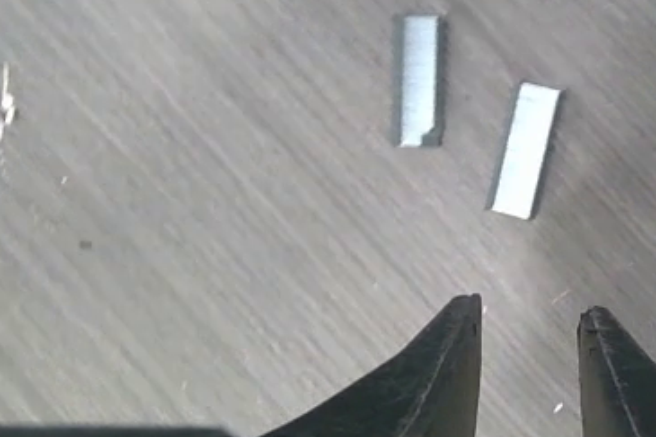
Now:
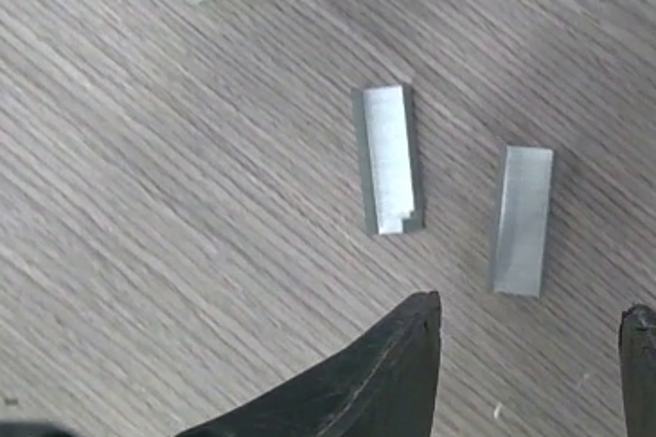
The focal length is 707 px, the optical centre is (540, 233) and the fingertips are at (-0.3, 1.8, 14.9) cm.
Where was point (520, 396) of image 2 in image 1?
[503, 303]
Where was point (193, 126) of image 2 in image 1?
[257, 30]
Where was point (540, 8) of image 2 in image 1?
out of view
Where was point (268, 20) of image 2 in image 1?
out of view
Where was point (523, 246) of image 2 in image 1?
[522, 174]
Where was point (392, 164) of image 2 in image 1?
[420, 86]
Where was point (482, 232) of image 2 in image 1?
[489, 156]
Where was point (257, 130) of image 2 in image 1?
[311, 40]
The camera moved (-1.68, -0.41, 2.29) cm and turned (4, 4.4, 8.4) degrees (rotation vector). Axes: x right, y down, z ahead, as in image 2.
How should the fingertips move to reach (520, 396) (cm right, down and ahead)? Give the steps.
Same point in image 1: (503, 303)
Lens distortion: small
With the camera's turn undone = (503, 303) rotated by (-4, -4.4, -8.4) degrees = (462, 363)
Parallax in x = 462 − 520 = -58 px
Pixels from centre = 462 − 540 = -78 px
Depth = (focal length × move right − pixels from centre × move ahead) ÷ parallax = (707 × (-1.68) − (-78) × 2.29) ÷ (-58) = (-1187.76 − (-178.62)) ÷ (-58) = -1009.14 ÷ (-58) = 17.4 cm
Right of the camera = (x − centre x) × depth ÷ focal length = (520 − 540) × 17.4 ÷ 707 = -0.5 cm
Down from the camera = (y − centre y) × depth ÷ focal length = (396 − 233) × 17.4 ÷ 707 = 4.0 cm
Offset = (right, down, depth) − fingertips = (-0.5, 4.0, 17.4) − (-0.3, 1.8, 14.9) = (-0.2, 2.2, 2.5) cm
Is that point where the fingertips would close? no
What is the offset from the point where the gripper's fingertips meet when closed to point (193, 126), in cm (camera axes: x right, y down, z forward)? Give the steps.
Same point in image 1: (257, 30)
Lens distortion: small
With the camera's turn undone = (257, 30) rotated by (-4, -4.4, -8.4) degrees = (173, 124)
Parallax in x = 173 − 193 = -20 px
Pixels from centre = 173 − 540 = -367 px
Depth = (focal length × move right − pixels from centre × move ahead) ÷ parallax = (707 × (-1.68) − (-367) × 2.29) ÷ (-20) = (-1187.76 − (-840.43)) ÷ (-20) = -347.33 ÷ (-20) = 17.4 cm
Right of the camera = (x − centre x) × depth ÷ focal length = (193 − 540) × 17.4 ÷ 707 = -8.5 cm
Down from the camera = (y − centre y) × depth ÷ focal length = (126 − 233) × 17.4 ÷ 707 = -2.6 cm
Offset = (right, down, depth) − fingertips = (-8.5, -2.6, 17.4) − (-0.3, 1.8, 14.9) = (-8.2, -4.4, 2.5) cm
Is that point where the fingertips would close? no
